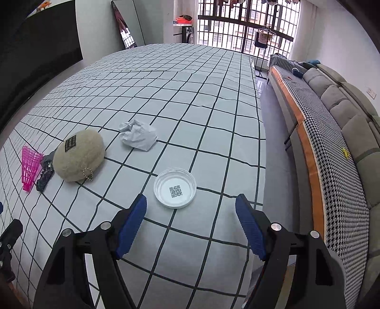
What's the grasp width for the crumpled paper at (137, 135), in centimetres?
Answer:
3.2 centimetres
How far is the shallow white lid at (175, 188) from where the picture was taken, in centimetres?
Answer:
14.4 centimetres
